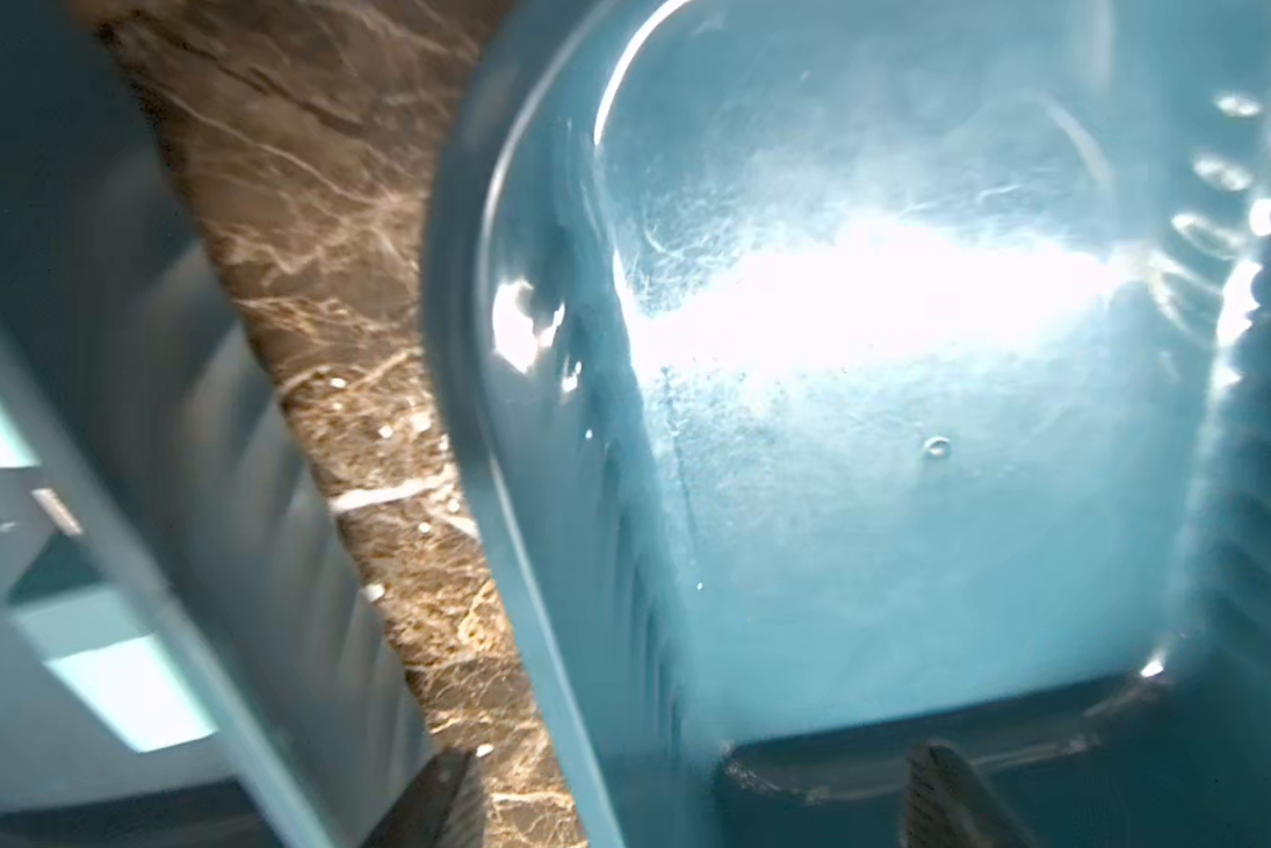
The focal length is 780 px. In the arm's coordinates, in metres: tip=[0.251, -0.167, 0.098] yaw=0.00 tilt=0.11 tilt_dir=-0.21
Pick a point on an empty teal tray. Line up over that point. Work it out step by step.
Empty teal tray: at (914, 385)
Spot straight below the gripper: (645, 403)
Gap right in the image ≈ 0.059 m
Gap up in the image ≈ 0.000 m
Image right, in the arm's axes = (cos(yaw), sin(yaw)) = (cos(0.00), sin(0.00)) = (1.000, 0.000)
Image up, in the arm's axes = (-sin(yaw), cos(yaw)) = (0.000, 1.000)
Move = gap right · image right + gap up · image up = 0.059 · (1.000, 0.000) + 0.000 · (0.000, 1.000) = (0.059, 0.000) m
Target = tip + move = (0.251, -0.167) + (0.059, 0.000) = (0.310, -0.167) m
Distance to move = √(0.059² + 0.000²) = 0.059 m
Already lined up (within 0.02 m)? 0.059 ≥ 0.02, so no
